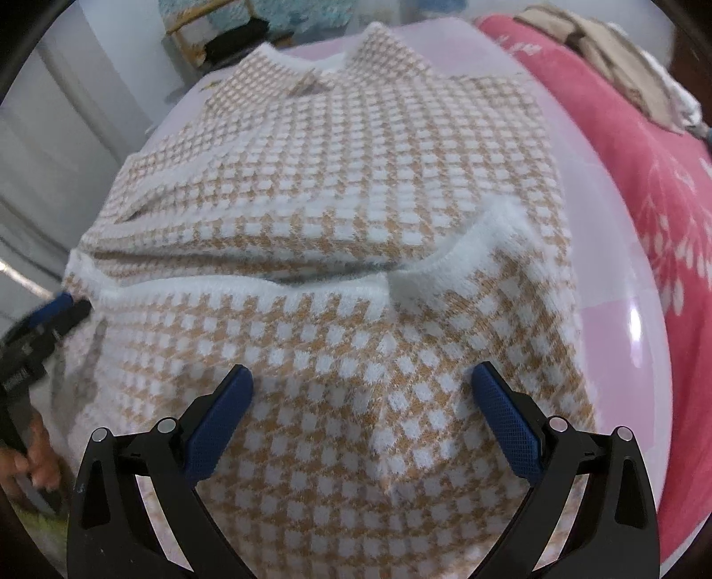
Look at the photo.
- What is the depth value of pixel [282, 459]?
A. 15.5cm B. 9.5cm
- B.
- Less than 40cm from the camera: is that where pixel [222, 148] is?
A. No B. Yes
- B.
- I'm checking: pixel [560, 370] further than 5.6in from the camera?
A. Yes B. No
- B.
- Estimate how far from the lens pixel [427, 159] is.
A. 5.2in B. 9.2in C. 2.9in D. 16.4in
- A.
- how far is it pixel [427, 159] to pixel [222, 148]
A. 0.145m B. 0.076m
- A.
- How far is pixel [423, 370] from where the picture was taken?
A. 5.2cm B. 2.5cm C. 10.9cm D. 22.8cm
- C.
